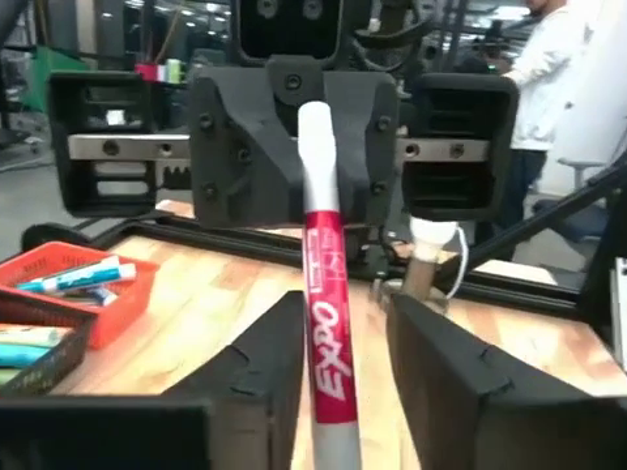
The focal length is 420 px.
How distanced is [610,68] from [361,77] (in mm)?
4046

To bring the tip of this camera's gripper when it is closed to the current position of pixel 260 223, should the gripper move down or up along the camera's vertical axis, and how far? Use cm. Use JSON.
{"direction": "up", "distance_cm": 2.3}

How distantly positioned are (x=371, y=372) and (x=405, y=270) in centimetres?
22.8

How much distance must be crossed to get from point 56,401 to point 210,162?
126mm

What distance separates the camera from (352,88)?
0.152 meters

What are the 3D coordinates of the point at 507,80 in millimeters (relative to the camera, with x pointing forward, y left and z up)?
(174, -80, 64)

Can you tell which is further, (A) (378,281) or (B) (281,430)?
(A) (378,281)

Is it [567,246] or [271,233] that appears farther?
[567,246]

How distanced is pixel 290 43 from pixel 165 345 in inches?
14.71

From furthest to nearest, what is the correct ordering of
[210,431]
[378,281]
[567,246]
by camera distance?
1. [567,246]
2. [378,281]
3. [210,431]

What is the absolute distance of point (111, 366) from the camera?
0.415 metres

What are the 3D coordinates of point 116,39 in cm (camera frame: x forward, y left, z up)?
(427.2, 200.5, 198.8)

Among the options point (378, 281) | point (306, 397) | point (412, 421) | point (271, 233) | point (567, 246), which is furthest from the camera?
point (567, 246)

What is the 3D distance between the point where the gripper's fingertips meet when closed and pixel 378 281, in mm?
530

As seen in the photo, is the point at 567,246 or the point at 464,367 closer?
the point at 464,367

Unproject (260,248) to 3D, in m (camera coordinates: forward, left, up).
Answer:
(0.685, 0.086, -0.022)

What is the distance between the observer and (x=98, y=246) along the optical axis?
61.8cm

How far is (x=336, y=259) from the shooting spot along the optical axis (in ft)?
0.334

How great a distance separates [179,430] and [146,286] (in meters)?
0.493

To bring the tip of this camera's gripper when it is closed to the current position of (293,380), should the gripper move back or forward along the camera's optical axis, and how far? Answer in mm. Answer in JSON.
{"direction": "back", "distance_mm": 29}

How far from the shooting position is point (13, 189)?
3.261m

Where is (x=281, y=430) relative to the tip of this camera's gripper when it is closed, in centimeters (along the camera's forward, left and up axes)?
(-4.0, 1.4, -1.2)

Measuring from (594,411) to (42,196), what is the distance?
151.25 inches

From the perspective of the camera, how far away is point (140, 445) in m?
0.036

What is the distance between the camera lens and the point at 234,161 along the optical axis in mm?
153

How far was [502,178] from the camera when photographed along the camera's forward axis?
18.4cm

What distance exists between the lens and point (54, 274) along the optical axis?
46.3 cm
